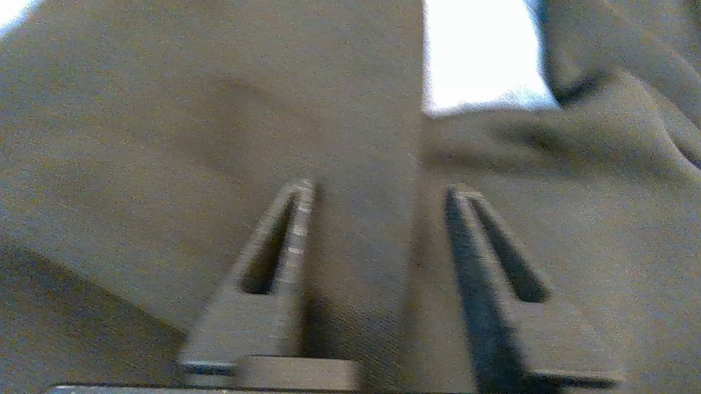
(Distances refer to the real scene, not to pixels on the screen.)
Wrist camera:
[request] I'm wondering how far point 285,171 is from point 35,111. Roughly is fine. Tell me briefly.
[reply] About 74 mm, straight-line.
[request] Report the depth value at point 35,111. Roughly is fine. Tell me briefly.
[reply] Looks like 103 mm.
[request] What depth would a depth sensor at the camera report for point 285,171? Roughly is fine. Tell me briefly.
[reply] It's roughly 105 mm from the lens.
